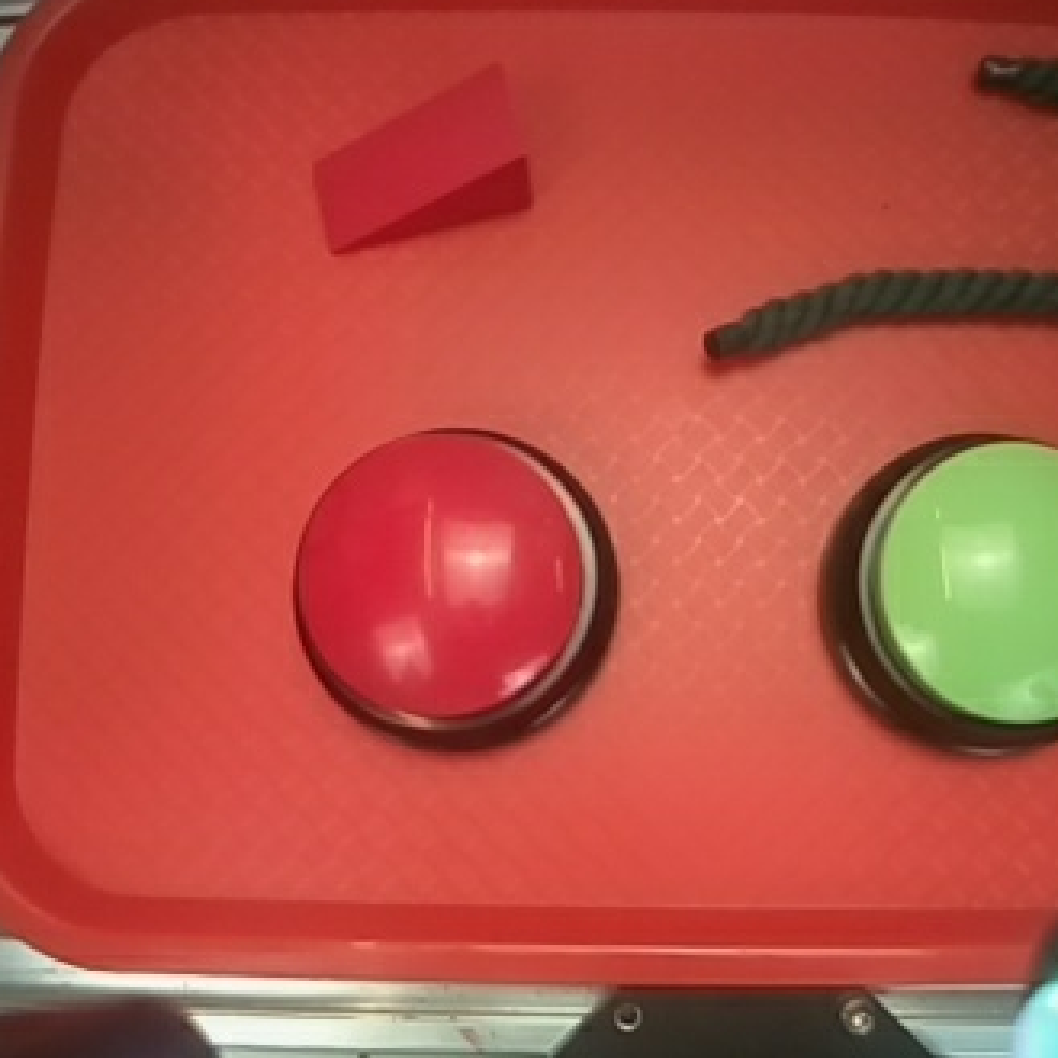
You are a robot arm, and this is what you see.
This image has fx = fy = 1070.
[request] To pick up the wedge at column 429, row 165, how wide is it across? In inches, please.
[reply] It measures about 1.3 inches.
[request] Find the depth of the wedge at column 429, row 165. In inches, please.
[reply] It's roughly 11.5 inches from the lens.
